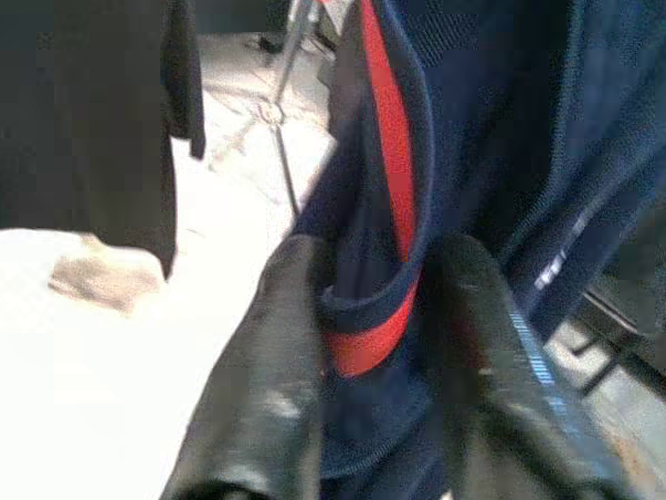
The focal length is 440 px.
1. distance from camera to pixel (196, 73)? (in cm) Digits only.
55.6
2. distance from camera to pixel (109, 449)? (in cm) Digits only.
72.2
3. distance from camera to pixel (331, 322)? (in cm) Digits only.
7.3
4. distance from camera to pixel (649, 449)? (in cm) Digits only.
105.5
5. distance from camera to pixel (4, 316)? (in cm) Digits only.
80.1
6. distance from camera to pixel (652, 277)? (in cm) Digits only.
85.7
